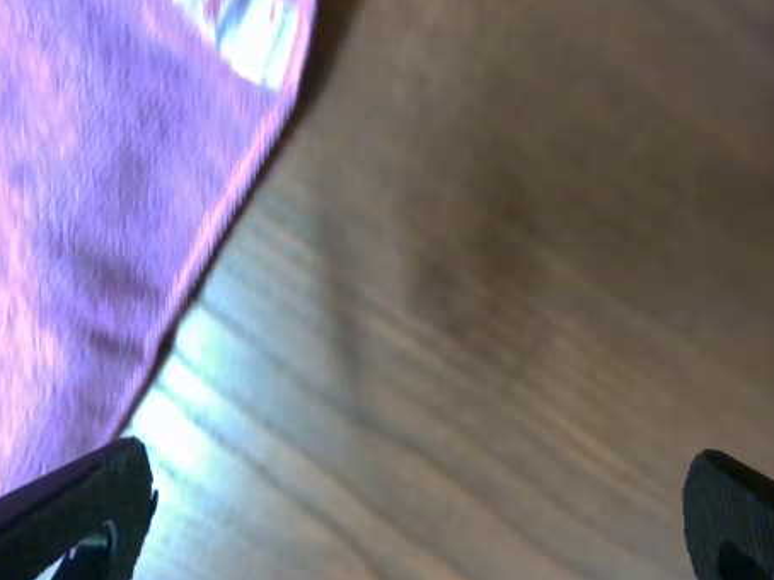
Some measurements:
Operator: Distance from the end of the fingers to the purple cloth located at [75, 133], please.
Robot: 137 millimeters
